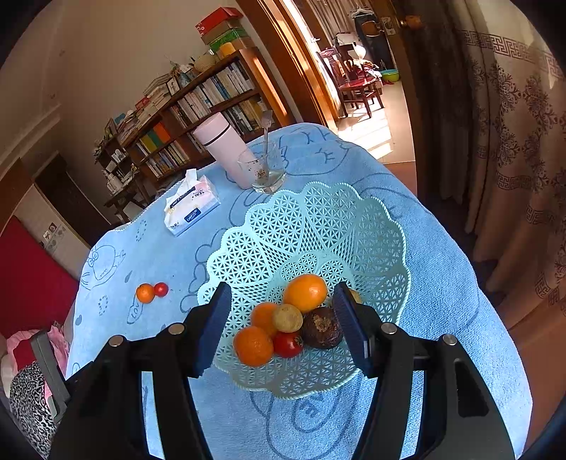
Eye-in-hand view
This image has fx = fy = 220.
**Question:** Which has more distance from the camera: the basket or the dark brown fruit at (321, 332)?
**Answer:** the basket

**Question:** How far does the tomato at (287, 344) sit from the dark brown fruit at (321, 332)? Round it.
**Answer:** 0.03 m

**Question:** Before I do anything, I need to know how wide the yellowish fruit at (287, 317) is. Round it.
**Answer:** 0.03 m

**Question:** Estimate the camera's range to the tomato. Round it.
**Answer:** 0.17 m

